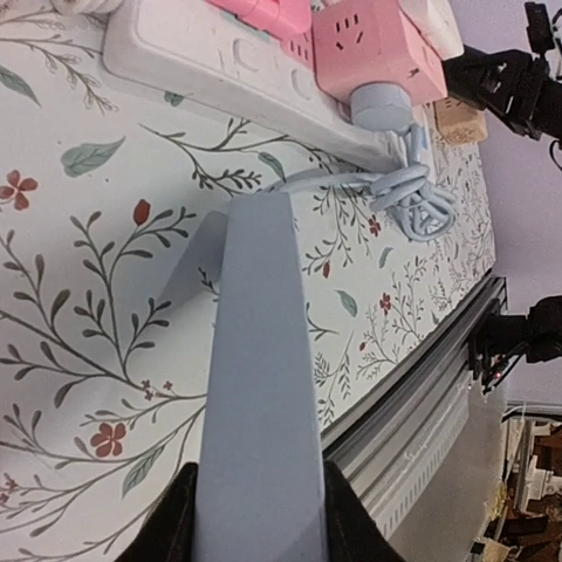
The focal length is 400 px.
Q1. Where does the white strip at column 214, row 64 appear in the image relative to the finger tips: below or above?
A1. Above.

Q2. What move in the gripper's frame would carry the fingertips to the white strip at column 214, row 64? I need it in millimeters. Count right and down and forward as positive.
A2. -19, -104, 118

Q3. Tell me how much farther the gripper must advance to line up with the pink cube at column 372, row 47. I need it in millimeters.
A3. 163

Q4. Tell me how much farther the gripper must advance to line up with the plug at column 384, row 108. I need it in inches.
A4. 6

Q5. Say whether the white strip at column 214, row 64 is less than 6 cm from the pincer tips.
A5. No.

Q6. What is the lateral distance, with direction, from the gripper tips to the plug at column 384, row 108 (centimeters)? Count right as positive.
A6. 7

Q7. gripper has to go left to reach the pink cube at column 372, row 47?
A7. No.

